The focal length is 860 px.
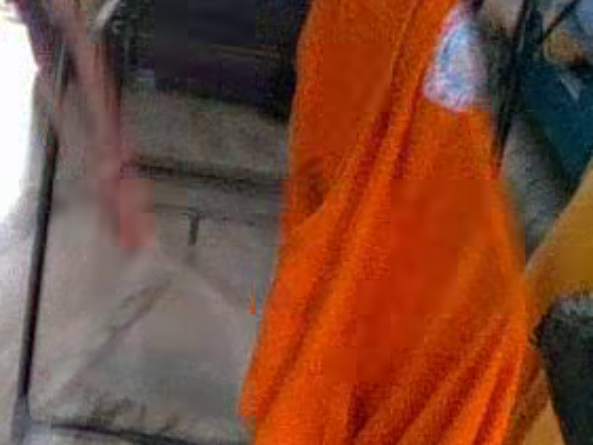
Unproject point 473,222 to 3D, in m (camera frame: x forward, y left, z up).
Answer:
(0.482, -0.095, -0.001)

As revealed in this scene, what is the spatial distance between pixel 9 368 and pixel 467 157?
87.7cm

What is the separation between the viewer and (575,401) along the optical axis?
0.099 metres

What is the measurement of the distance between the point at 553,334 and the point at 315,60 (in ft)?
1.776

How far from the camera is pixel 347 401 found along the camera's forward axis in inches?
22.59

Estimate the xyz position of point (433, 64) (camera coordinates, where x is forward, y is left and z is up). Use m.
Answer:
(0.494, -0.075, 0.087)

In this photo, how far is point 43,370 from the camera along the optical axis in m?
1.175

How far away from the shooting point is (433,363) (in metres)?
0.501

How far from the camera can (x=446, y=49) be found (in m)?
0.490

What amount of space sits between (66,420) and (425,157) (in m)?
0.760

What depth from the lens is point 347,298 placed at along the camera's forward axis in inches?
21.49

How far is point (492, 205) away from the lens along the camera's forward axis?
1.550 feet

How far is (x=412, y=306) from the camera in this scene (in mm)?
524

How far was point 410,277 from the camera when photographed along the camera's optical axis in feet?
1.716

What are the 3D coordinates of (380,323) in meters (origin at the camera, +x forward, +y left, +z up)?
(0.546, -0.052, -0.064)
